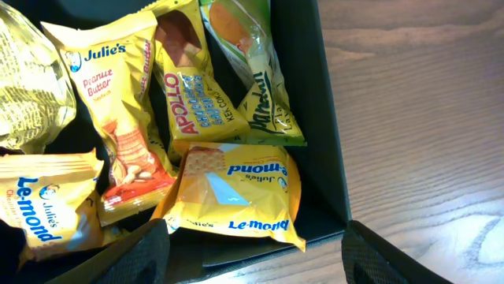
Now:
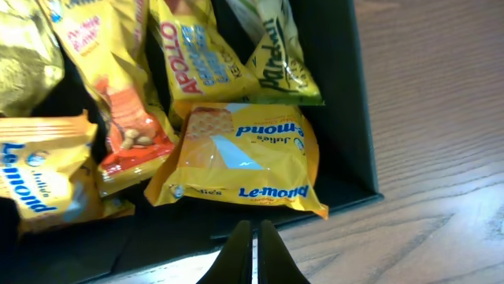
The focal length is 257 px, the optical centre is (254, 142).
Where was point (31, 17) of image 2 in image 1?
[51, 64]
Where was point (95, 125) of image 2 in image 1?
[102, 162]
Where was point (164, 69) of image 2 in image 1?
[165, 112]
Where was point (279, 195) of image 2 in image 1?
[264, 228]
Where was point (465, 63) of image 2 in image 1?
[435, 105]
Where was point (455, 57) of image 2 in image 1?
[425, 99]
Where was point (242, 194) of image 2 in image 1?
[231, 226]
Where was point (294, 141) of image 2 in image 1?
[277, 180]
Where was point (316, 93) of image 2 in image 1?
[299, 135]
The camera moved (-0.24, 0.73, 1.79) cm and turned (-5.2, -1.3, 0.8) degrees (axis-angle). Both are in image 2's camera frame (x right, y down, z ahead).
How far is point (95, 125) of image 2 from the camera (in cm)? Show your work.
Same point in image 1: (102, 162)
Lens distortion: small
Corrected for the turn = (102, 162) rotated by (5.2, 1.3, -0.8) degrees = (110, 141)
Disparity in y = 141 - 125 = 16 px
Pixels from centre = 141 - 142 = -1 px
Depth = (focal length × move down - pixels from centre × move ahead) / disparity = (257 × 0.73 - (-1) × 1.79) / 16 = (187.61 - (-1.79)) / 16 = 189.4 / 16 = 11.8 cm
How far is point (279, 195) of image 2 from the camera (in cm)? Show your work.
Same point in image 1: (264, 228)
Lens distortion: small
Corrected for the turn = (264, 228) rotated by (5.2, 1.3, -0.8) degrees = (271, 203)
Disparity in x = 271 - 279 = -8 px, too small to triangulate
Depth ≈ 10.5 cm
